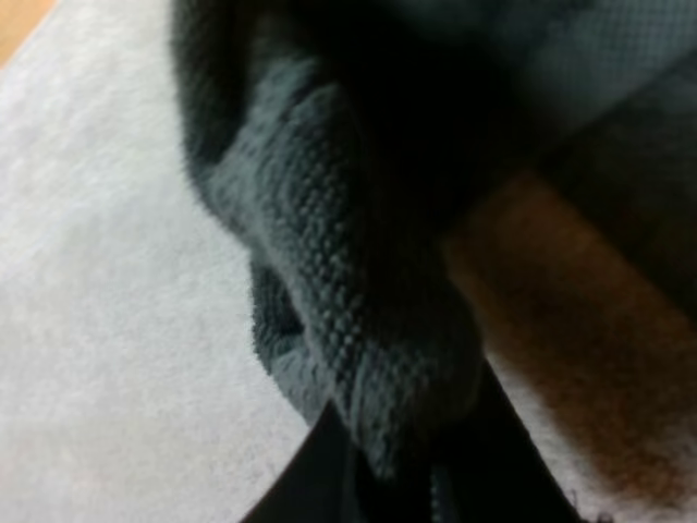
ok so the spot at x=236, y=162 and the spot at x=541, y=253, which one is further away from the camera in this shot
Tell me briefly.
It's the spot at x=541, y=253.

Compare the spot at x=89, y=300 with the spot at x=222, y=153: which one is closer to the camera? Tell me briefly.
That's the spot at x=222, y=153.

From the camera, how far is the spot at x=99, y=338? [cm] No need to be exact. Tell me briefly.
Approximately 34 centimetres.

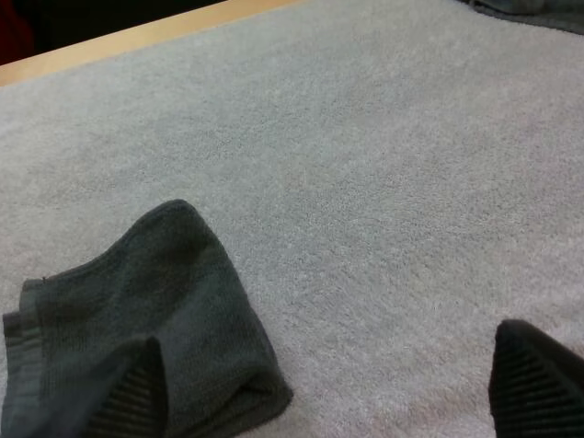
ok so the spot at x=506, y=388 and the spot at x=220, y=252, which one is further away from the camera in this shot
Tell me briefly.
It's the spot at x=220, y=252.

Compare the spot at x=138, y=169 with the spot at x=567, y=229: which one is closer to the camera? Tell me briefly.
That's the spot at x=567, y=229.

From the camera, how far is the folded towel seen at x=136, y=320? [cm] No need to be exact. Tell me briefly.
Approximately 36 centimetres.

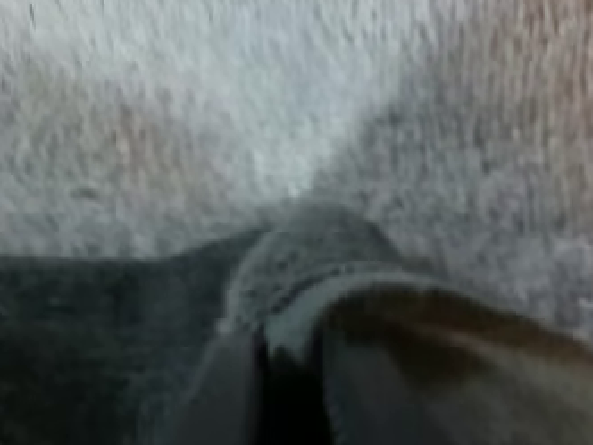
ok so the spot at x=549, y=56 and the spot at x=140, y=209, which one is further away from the camera in this shot
Tell me briefly.
It's the spot at x=140, y=209.

Compare the spot at x=368, y=75 with the spot at x=54, y=31: which one is closer to the camera? Tell me briefly.
That's the spot at x=368, y=75.

From the camera, how far is the spot at x=561, y=156? [cm] No need to be exact. Tell me briefly.
Approximately 22 centimetres.

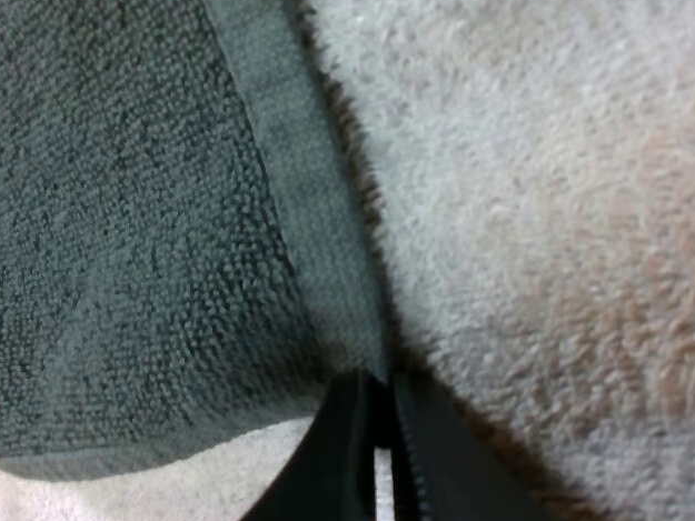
ok so the hem seen at x=324, y=259 and the spot at x=653, y=157, which one is further away from the camera in this shot
Tell me briefly.
It's the hem seen at x=324, y=259.

Compare the spot at x=111, y=418 with the spot at x=135, y=81: which one is closer to the camera? Tell me briefly.
That's the spot at x=135, y=81.

From the camera, how far is the spot at x=276, y=177? [cm] No need to be exact. Tell me briefly.
Approximately 12 centimetres.

